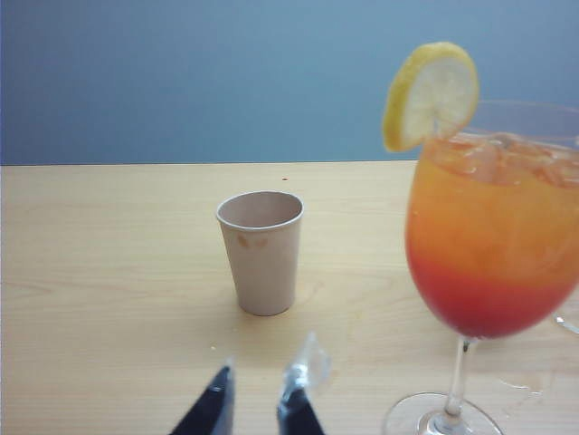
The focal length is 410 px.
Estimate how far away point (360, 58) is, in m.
0.655
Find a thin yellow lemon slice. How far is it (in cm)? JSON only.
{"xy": [431, 95], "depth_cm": 16.9}
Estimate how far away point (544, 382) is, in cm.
29.5
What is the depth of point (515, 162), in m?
0.148
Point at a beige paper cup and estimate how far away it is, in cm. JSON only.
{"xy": [261, 250], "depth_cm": 32.4}
